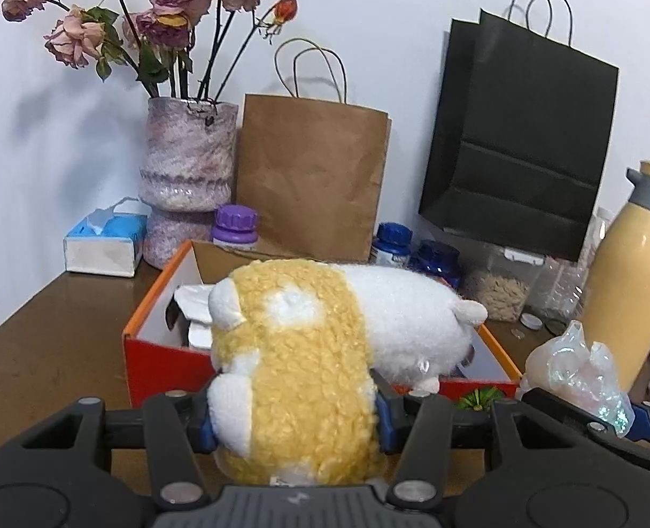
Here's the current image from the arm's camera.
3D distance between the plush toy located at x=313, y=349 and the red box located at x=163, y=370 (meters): 0.188
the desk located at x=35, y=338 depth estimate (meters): 0.323
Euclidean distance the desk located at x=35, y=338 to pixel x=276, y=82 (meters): 0.475
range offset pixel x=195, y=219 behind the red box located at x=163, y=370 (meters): 0.251
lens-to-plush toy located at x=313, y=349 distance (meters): 0.123
